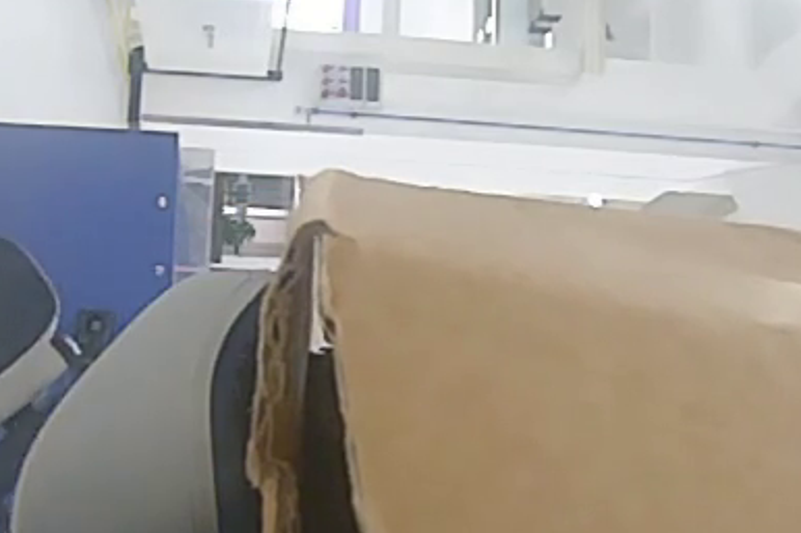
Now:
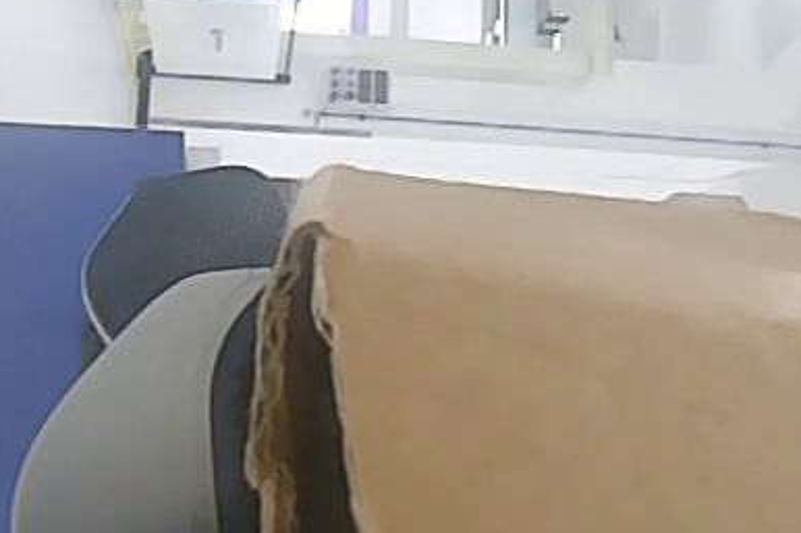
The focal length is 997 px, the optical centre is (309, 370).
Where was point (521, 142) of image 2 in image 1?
[513, 140]
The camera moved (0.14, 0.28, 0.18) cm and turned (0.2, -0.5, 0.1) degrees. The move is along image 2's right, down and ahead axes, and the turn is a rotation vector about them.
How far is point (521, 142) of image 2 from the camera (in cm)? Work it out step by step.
In image 1: (513, 140)
Lens distortion: small
Corrected for the turn = (513, 140) rotated by (-0.2, 0.5, -0.1) degrees = (522, 143)
Shift in x = 522 - 521 = 1 px, too small to triangulate
Depth ≈ 591.2 cm
